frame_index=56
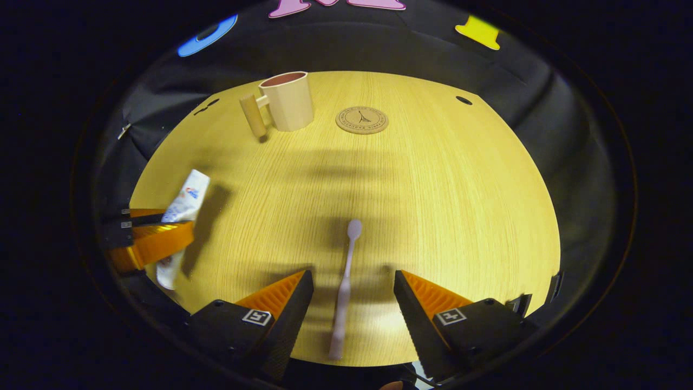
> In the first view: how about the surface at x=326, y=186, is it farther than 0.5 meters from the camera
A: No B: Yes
A
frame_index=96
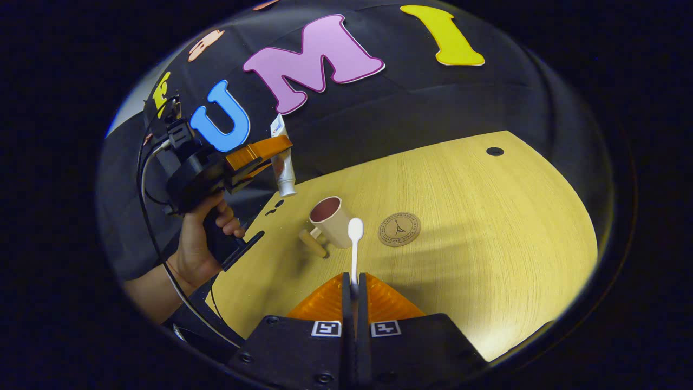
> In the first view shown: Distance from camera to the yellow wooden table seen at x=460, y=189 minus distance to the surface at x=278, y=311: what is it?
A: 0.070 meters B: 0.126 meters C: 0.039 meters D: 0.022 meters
B
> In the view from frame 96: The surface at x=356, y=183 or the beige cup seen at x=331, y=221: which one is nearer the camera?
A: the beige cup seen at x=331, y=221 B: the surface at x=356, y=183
A
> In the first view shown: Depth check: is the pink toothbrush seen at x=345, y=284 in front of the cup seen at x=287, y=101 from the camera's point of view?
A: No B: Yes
B
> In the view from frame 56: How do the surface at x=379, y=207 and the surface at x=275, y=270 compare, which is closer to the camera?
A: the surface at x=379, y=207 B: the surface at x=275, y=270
B
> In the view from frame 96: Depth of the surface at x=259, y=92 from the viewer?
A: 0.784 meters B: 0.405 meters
B
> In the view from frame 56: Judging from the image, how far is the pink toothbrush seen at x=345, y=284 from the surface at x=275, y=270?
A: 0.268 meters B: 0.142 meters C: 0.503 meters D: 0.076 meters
D
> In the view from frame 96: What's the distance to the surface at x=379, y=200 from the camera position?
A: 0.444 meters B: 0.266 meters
A
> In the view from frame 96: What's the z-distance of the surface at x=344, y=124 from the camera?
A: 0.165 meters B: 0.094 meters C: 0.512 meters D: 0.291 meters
C
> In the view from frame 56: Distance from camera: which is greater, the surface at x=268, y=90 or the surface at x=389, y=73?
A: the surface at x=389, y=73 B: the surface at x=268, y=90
A
